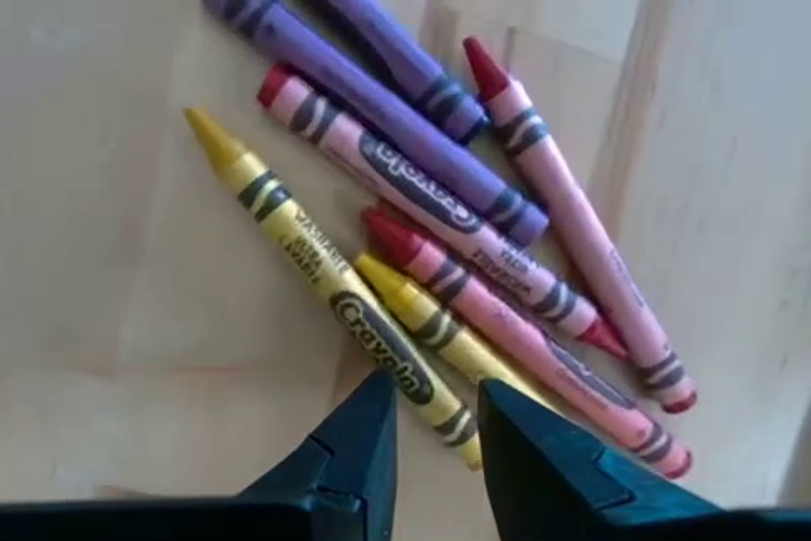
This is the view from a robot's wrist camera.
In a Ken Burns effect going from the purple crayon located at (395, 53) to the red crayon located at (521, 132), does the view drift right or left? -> right
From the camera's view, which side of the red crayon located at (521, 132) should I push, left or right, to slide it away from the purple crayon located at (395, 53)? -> left
